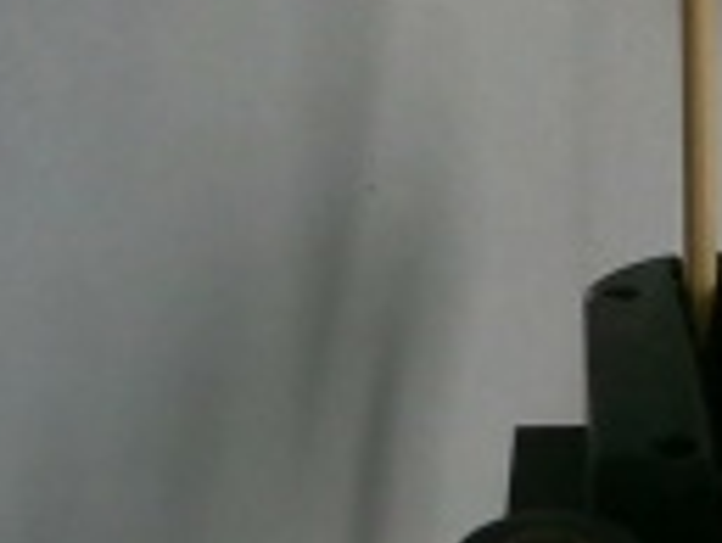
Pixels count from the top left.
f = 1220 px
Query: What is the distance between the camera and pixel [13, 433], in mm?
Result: 106 mm
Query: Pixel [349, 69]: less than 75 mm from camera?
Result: nope
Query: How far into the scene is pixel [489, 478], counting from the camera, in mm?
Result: 130 mm
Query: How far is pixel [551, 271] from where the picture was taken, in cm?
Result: 13.3 cm
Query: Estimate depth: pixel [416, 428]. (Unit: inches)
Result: 4.9 in
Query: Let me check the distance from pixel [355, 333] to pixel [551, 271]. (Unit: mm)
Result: 25 mm
